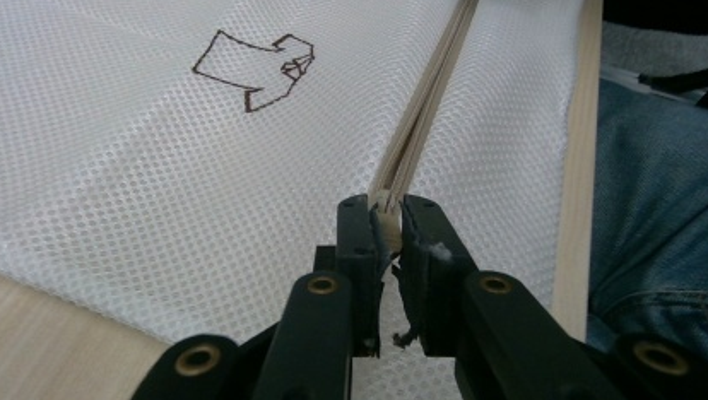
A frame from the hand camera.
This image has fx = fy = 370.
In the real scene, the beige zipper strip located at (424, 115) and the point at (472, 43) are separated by 3 inches, point to point.
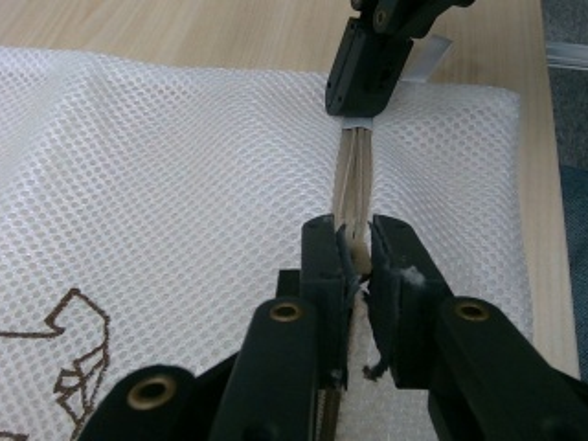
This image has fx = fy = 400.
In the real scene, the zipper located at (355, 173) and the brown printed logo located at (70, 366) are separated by 5 inches, point to point.
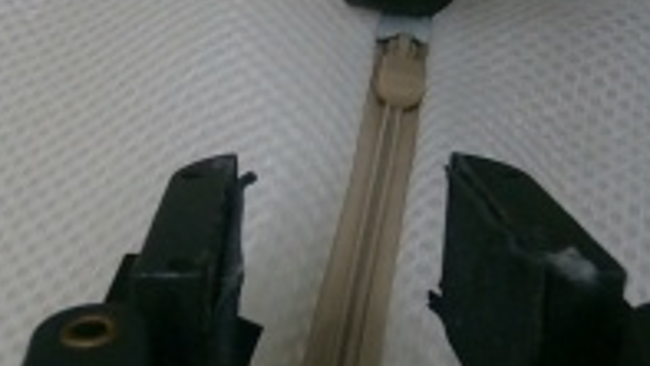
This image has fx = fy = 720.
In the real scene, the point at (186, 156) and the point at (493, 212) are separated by 3 inches, point to point.
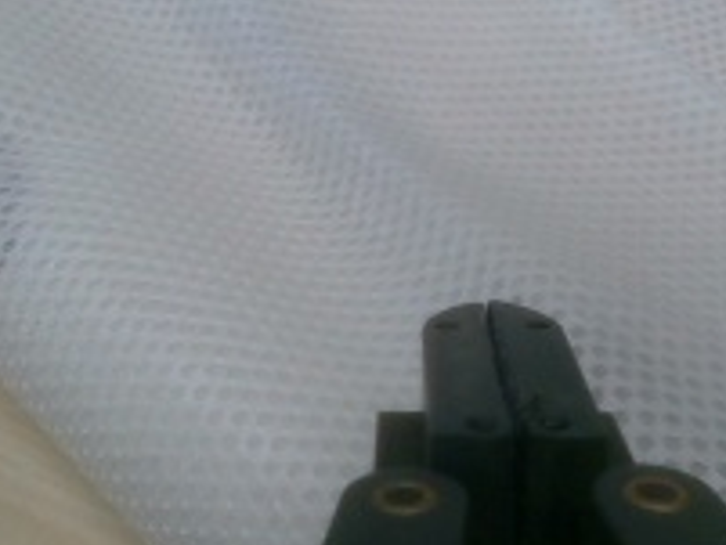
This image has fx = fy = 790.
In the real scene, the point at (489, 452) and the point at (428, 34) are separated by 5 inches, point to point.
